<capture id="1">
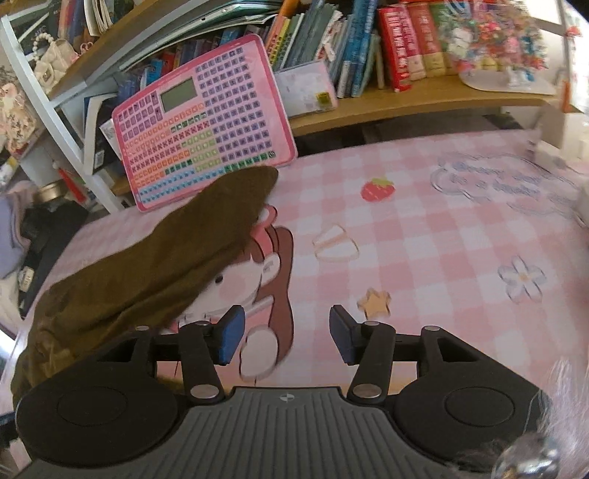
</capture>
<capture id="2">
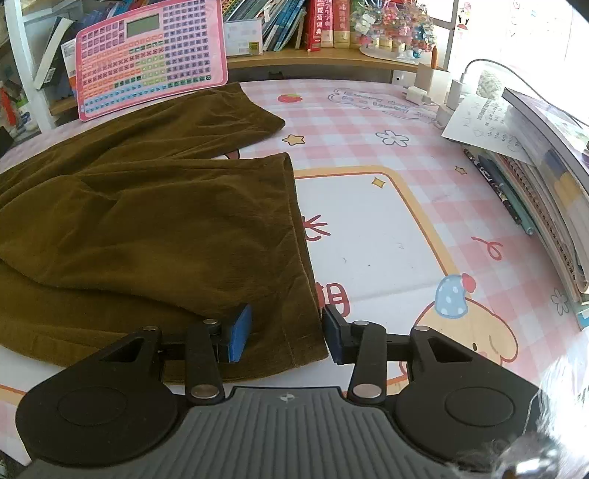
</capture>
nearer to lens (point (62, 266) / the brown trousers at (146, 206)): point (62, 266)
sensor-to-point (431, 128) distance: 0.35 m
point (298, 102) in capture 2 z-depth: 0.38 m
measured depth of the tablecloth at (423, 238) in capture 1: 0.22 m
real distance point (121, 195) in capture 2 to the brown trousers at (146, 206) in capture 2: 0.04 m
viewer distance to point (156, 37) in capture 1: 0.38 m
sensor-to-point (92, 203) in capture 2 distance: 0.20 m
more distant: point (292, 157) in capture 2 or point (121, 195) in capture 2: point (292, 157) in capture 2
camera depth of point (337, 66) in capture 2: 0.51 m
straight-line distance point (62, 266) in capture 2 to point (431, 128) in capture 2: 0.46 m
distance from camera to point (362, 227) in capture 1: 0.26 m
